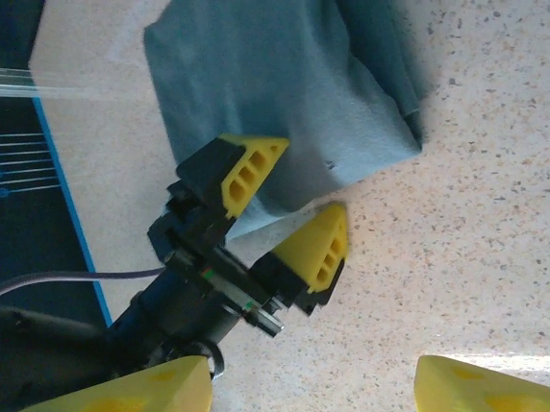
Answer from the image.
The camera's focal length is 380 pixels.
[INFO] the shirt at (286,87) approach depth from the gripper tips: 17.4 cm.
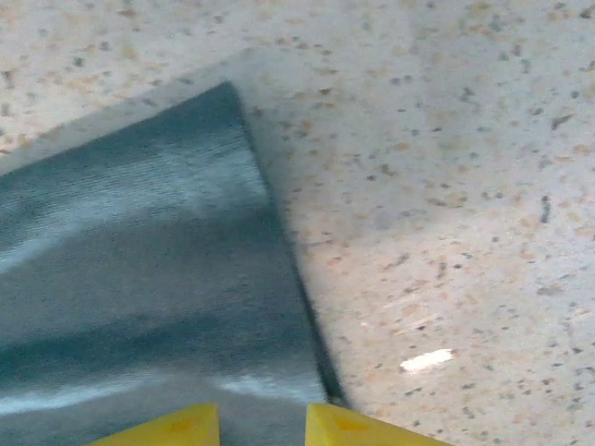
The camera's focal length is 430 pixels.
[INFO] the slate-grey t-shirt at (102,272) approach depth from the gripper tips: 5.3 cm.
